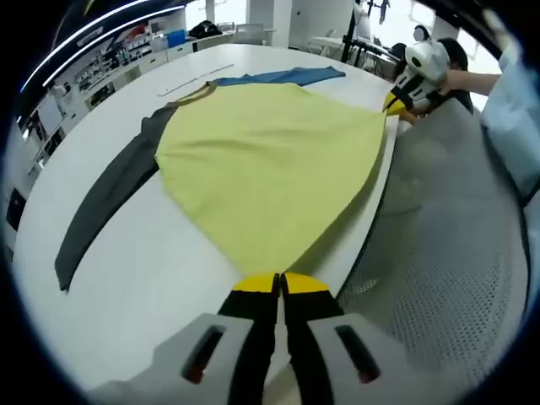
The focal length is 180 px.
Distance of the surface at x=196, y=139 from the lens? Give it in metres. Tell me briefly.
0.245 m.
Distance of the surface at x=289, y=149 from the lens? Give it in metres. Tell me briefly.
0.239 m.
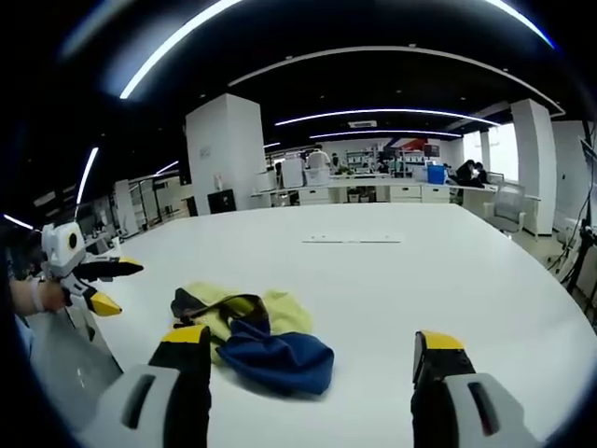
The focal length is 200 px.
Distance of the surface at x=385, y=100 from the lens? Give it in metres. Tell me briefly.
3.495 m.
Distance of the surface at x=242, y=329 from the lens? Give it in metres. Tell me briefly.
0.216 m.
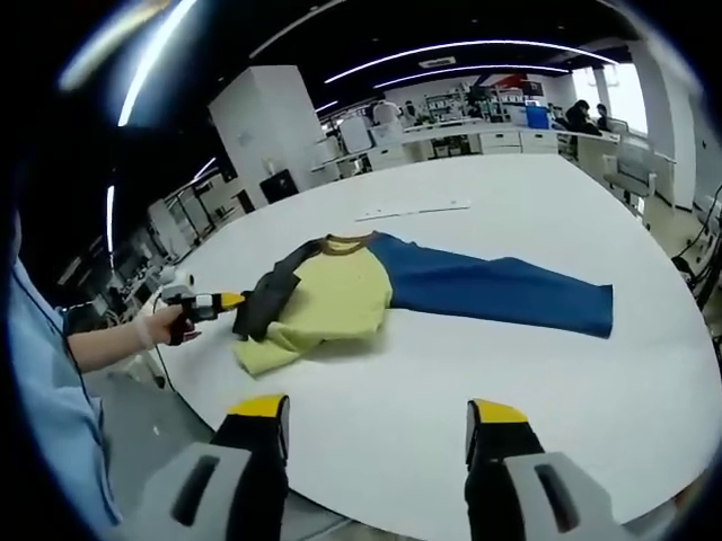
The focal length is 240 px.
Distance of the surface at x=558, y=365 from the lens? Give it in metres. Tell me briefly.
0.176 m.
Distance of the surface at x=547, y=245 from the lens? Give it in metres. Tell me briefly.
0.310 m.
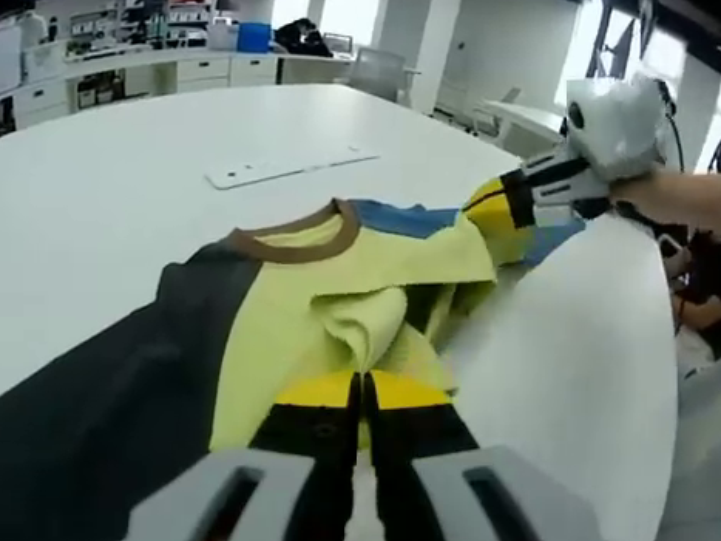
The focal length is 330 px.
Distance of the surface at x=184, y=419 from the lens? Give it in metres. Tell me briefly.
0.155 m.
Distance of the surface at x=517, y=447 from the lens? Give it in metres. Tell me briefly.
0.179 m.
